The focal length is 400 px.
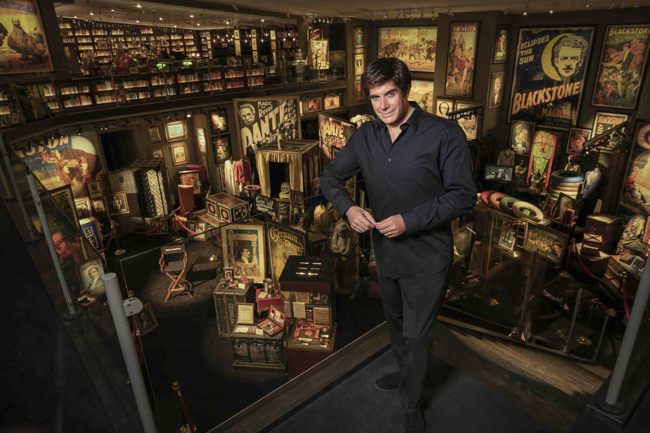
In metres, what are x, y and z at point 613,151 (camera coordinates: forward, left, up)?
(8.88, -6.41, 1.43)

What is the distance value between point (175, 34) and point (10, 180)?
55.6 feet

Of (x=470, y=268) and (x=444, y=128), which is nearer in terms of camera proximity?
(x=444, y=128)

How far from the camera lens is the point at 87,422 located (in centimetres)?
174

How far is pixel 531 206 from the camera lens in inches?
246

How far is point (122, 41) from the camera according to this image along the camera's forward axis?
1619 centimetres

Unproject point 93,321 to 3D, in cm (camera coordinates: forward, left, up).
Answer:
(218, 126, -57)

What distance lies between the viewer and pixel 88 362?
204 cm

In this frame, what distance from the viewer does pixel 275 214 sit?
21.3 feet

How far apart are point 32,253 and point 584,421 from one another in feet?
11.0

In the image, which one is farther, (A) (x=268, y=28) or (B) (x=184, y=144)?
(A) (x=268, y=28)

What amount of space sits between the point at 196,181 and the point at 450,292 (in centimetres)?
840

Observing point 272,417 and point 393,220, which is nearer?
point 393,220

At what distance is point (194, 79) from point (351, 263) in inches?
293

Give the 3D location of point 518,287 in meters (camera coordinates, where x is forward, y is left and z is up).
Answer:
(4.03, -1.94, -0.72)

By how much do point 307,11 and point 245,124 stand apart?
17.3 feet

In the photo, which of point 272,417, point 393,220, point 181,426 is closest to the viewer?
point 393,220

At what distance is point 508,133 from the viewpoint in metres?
11.4

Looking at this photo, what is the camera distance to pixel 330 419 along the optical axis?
2.00 metres

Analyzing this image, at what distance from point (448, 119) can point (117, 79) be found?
32.5 ft

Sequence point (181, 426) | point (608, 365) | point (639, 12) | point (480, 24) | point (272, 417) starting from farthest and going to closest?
point (480, 24) → point (639, 12) → point (608, 365) → point (181, 426) → point (272, 417)

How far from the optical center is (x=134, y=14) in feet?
42.9

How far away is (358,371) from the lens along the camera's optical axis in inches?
89.4
